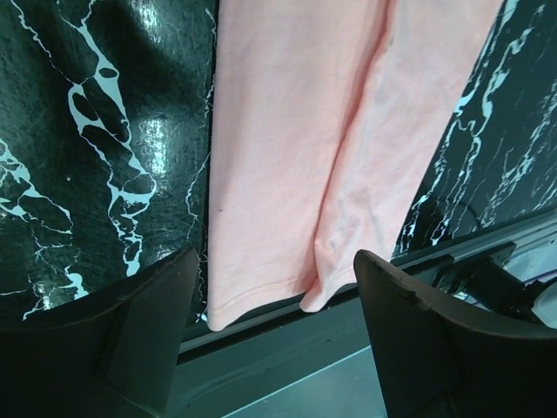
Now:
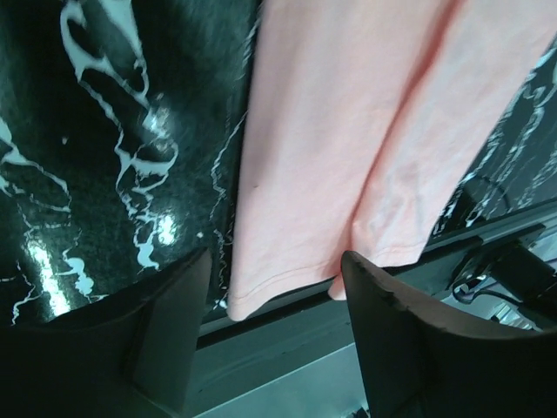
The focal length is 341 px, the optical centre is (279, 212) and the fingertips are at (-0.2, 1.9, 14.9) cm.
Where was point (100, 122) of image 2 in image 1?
[96, 163]
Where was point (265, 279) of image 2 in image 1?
[239, 292]
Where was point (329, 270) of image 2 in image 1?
[300, 285]
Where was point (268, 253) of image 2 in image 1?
[239, 269]
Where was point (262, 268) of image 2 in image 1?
[235, 282]
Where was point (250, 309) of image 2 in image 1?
[227, 320]
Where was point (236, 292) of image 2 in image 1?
[213, 303]
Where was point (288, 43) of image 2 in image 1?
[236, 100]
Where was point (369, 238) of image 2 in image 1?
[330, 255]
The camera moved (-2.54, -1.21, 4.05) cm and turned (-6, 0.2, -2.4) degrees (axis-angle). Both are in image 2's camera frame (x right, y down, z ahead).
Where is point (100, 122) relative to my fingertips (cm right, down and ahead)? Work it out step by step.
Same point in image 1: (96, 163)
Lens distortion: small
Without the rotation = (96, 163) rotated by (6, -0.2, 2.4) degrees = (93, 118)
Disparity in x = 93 - 100 = -7 px, too small to triangulate
Depth by eye ≈ 13.2 cm
Right of the camera = (x - centre x) × depth / focal length = (100 - 279) × 13.2 / 341 = -6.9 cm
Down from the camera = (y - centre y) × depth / focal length = (122 - 212) × 13.2 / 341 = -3.5 cm
From the fingertips = (right, down, depth) - fingertips = (-6.9, -3.5, 13.2) - (-0.2, 1.9, 14.9) = (-6.7, -5.4, -1.7) cm
If I closed now, would that point be between the fingertips? no
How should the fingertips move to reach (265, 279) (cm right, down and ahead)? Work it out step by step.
Same point in image 1: (239, 292)
Lens distortion: small
Without the rotation = (239, 292) rotated by (6, -0.2, 2.4) degrees = (236, 253)
Disparity in x = 236 - 265 = -29 px
Pixels from centre = 236 - 279 = -43 px
Depth = (focal length × move right - pixels from centre × move ahead) / disparity = (341 × (-2.54) - (-43) × 4.05) / (-29) = (-866.14 - (-174.15)) / (-29) = -691.99 / (-29) = 23.9 cm
Right of the camera = (x - centre x) × depth / focal length = (265 - 279) × 23.9 / 341 = -1.0 cm
Down from the camera = (y - centre y) × depth / focal length = (279 - 212) × 23.9 / 341 = 4.7 cm
From the fingertips = (right, down, depth) - fingertips = (-1.0, 4.7, 23.9) - (-0.2, 1.9, 14.9) = (-0.8, 2.8, 9.0) cm
If I closed now, would that point be between the fingertips? no
